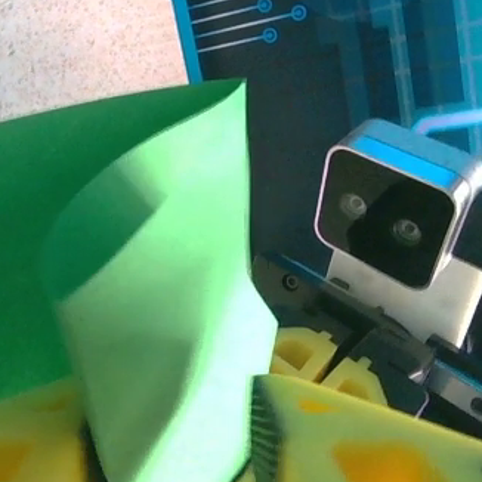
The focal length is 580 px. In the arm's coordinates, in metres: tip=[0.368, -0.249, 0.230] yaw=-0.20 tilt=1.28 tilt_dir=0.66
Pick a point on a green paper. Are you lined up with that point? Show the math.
Green paper: pixel (169, 330)
Where the gripper would land if it went straight down: (179, 401)
Gap right in the picture ≈ -0.008 m
Gap up in the picture ≈ 0.011 m
Picture right, in the arm's axes = (cos(yaw), sin(yaw)) = (cos(-0.20), sin(-0.20)) = (0.980, -0.199)
Picture up, in the arm's axes = (-sin(yaw), cos(yaw)) = (0.199, 0.980)
Move = gap right * picture right + gap up * picture up = -0.008 * (0.980, -0.199) + 0.011 * (0.199, 0.980) = (-0.006, 0.012) m
New position = tip + move = (0.368, -0.249) + (-0.006, 0.012) = (0.362, -0.237) m
Distance to move = sqrt((-0.006)^2 + 0.012^2) = 0.013 m
Lined up (within 0.02 m)? 0.013 < 0.02, so yes
